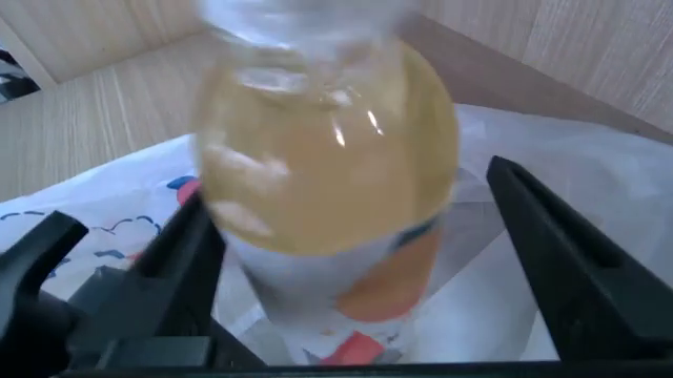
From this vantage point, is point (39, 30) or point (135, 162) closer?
point (135, 162)

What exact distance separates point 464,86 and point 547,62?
73mm

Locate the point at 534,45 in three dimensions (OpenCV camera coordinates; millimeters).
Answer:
(176, -128, 305)

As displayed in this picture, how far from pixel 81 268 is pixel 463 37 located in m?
0.39

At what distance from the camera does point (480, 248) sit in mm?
192

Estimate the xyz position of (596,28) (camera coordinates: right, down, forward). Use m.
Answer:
(0.196, -0.121, 0.257)

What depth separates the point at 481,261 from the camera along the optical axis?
0.19m

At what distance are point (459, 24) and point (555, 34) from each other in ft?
0.35

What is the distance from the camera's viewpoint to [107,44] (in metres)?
0.42

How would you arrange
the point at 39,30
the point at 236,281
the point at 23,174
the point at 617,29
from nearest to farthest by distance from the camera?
the point at 236,281
the point at 617,29
the point at 23,174
the point at 39,30

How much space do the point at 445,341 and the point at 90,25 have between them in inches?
19.43

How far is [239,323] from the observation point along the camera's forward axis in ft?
0.61

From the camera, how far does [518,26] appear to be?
310 millimetres

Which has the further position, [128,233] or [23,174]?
[23,174]

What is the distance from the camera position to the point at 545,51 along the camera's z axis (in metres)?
0.30

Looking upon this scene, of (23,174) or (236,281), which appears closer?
(236,281)

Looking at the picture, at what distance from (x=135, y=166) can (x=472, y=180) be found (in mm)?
190

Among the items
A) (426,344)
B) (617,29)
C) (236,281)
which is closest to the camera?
(426,344)

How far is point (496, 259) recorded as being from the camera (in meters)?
0.18

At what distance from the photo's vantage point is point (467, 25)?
35.7 centimetres

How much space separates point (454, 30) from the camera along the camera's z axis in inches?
14.81

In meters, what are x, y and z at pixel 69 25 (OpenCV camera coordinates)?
(-0.307, -0.189, 0.393)

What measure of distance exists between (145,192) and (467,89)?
0.27 meters
